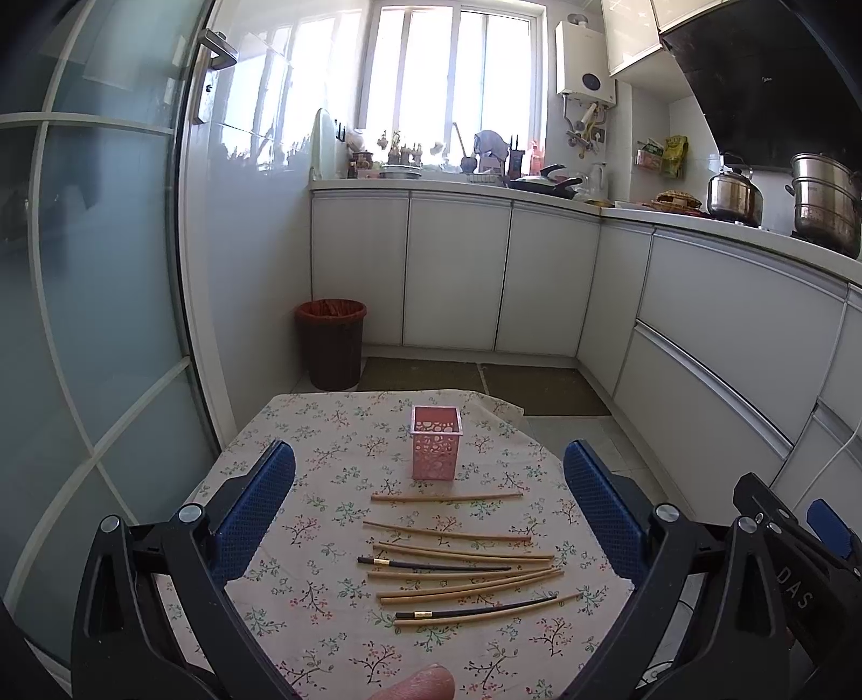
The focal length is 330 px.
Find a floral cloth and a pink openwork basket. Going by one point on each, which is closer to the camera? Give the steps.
Floral cloth: at (303, 596), depth: about 29.8 cm
Pink openwork basket: at (441, 421), depth: about 54.2 cm
Depths: 29.8 < 54.2
Answer: floral cloth
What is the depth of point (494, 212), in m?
1.21
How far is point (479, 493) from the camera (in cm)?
49.2
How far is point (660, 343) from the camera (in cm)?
84.2
